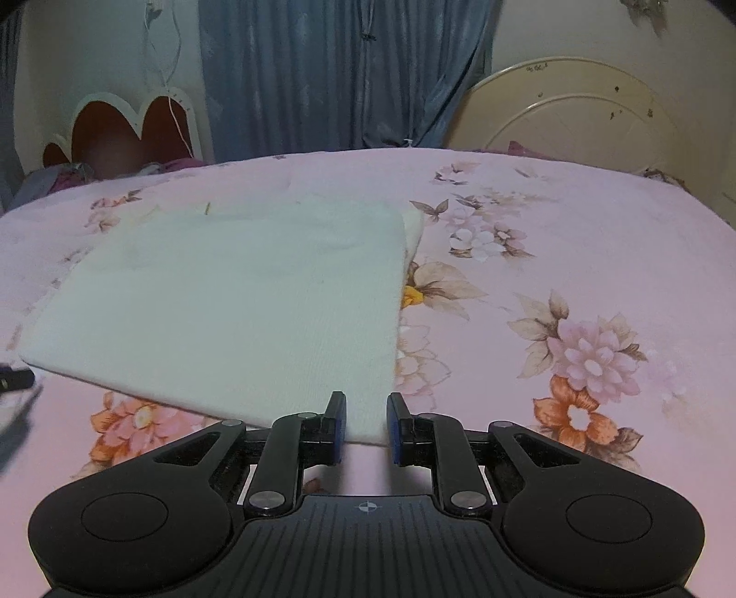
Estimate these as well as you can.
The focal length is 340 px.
depth order pixel x=606, y=386 vs the bed at x=552, y=229 - farther ... the bed at x=552, y=229
depth at pixel x=658, y=387 ... 184mm
estimated depth of pixel x=572, y=137 ... 1309mm
